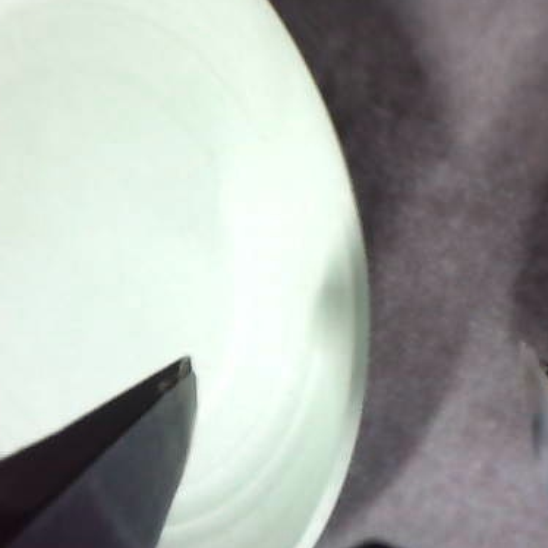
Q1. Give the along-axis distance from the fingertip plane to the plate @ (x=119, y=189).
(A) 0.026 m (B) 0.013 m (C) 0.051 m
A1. C

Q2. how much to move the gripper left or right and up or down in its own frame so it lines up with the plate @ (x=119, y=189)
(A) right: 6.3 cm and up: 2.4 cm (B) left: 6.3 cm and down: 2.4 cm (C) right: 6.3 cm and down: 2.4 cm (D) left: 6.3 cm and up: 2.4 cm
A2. D

